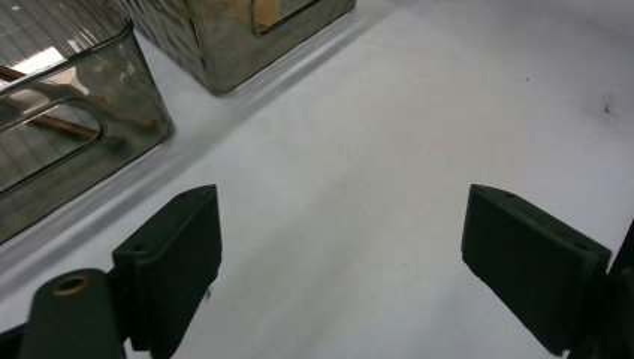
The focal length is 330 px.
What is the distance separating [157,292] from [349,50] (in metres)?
0.23

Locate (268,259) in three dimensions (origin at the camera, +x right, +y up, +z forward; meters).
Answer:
(-0.026, -0.042, 0.173)

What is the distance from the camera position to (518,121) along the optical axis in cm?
23.2

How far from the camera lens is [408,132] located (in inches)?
8.62

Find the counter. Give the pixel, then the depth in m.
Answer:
(389, 121), 0.222 m

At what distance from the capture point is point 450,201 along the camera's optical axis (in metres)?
0.20

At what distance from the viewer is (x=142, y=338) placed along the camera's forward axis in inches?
2.50

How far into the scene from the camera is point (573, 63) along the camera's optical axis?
0.873ft

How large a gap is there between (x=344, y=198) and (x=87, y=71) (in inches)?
5.45

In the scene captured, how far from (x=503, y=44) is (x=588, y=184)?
0.13m

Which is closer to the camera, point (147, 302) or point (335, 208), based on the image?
point (147, 302)

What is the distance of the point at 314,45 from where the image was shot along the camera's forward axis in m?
0.25

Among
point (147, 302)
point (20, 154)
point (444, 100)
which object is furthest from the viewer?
point (444, 100)

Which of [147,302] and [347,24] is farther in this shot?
[347,24]

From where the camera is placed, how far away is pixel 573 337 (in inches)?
2.65

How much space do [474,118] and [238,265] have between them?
7.35 inches

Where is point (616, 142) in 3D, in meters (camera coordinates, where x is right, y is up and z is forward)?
(0.215, 0.027, 0.231)

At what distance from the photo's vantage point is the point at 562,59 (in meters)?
0.27
